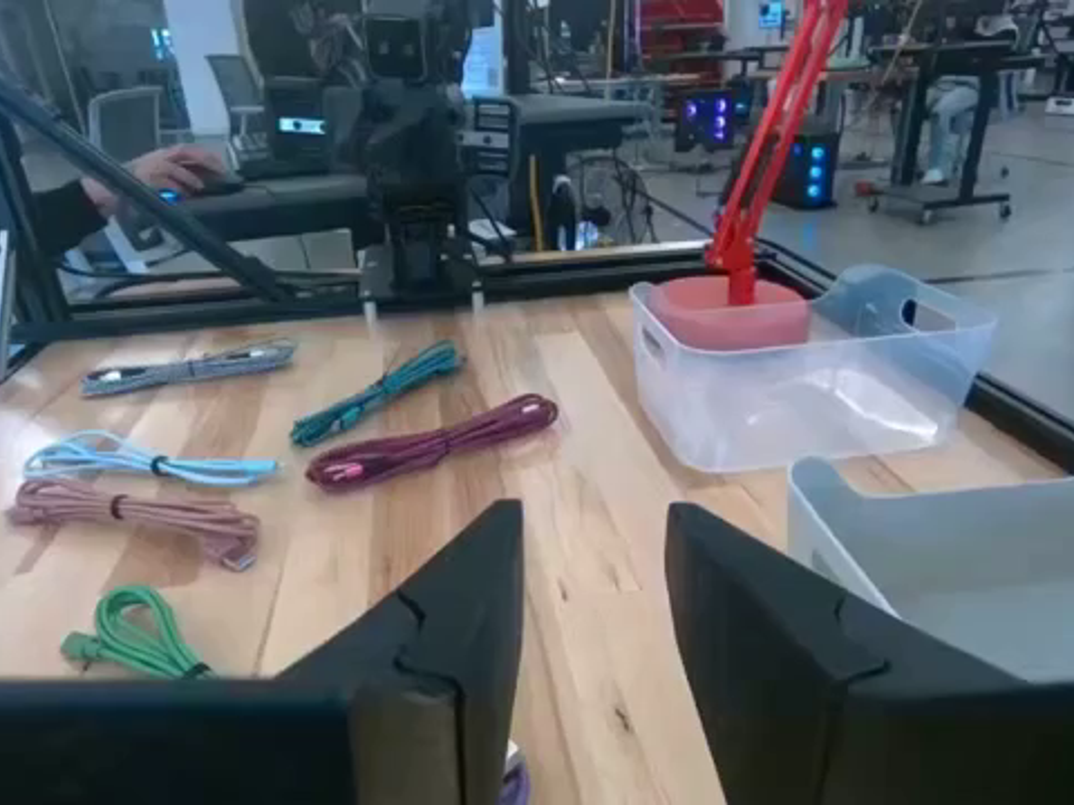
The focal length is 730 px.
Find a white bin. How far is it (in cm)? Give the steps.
Pixel: (855, 392)
Opposite edges: (639, 382), (985, 353)
Apparent size = √((985 − 639)² + (382 − 353)²) = 347 px
Real size ≈ 20.7 cm
Distance = focal length × real size ÷ apparent size = 730 × 20.7 ÷ 347 = 43.5 cm
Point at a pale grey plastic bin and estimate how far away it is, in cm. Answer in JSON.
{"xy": [1070, 573], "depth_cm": 33.5}
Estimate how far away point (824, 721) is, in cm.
6.0
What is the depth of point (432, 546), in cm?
38.5
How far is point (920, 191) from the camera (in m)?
4.985
